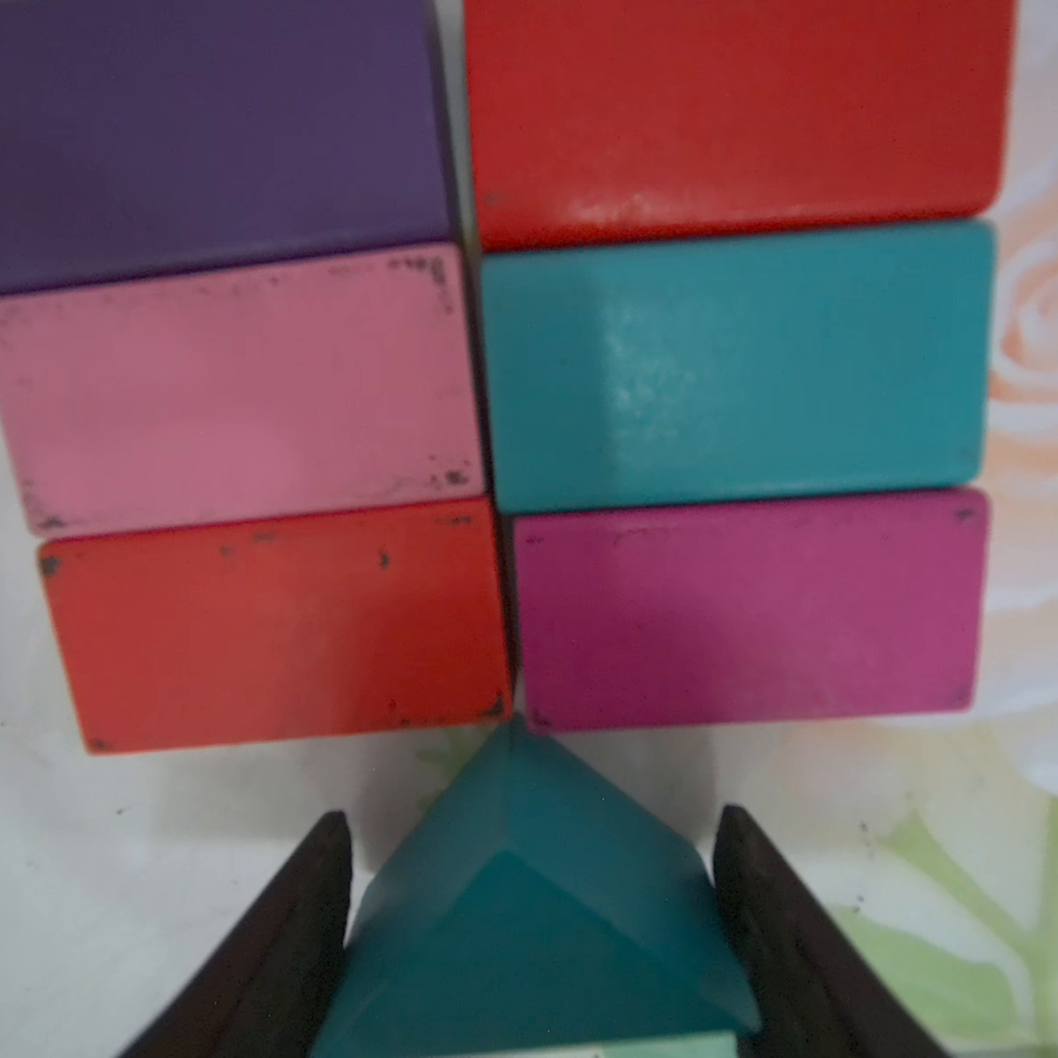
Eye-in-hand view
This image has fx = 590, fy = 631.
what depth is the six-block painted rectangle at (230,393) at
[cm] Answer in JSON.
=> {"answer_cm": 8}
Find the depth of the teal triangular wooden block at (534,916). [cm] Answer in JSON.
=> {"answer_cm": 7}
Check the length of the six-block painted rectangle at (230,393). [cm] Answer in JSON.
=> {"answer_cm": 6}
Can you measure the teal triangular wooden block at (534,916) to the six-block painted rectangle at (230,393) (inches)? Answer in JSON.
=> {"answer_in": 3}
